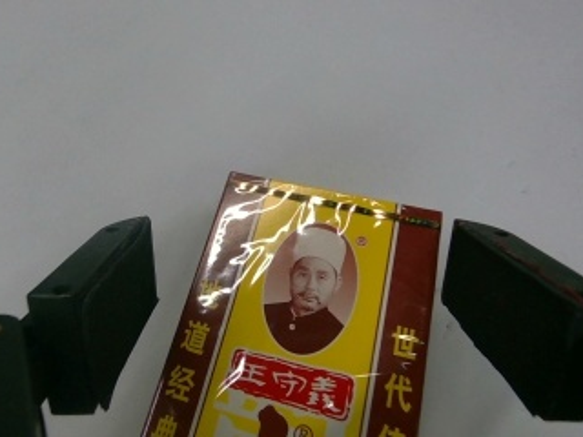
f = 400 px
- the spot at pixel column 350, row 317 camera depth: 0.096 m
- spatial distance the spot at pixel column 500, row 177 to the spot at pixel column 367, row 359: 0.084 m
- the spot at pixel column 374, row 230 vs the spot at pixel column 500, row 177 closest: the spot at pixel column 374, row 230
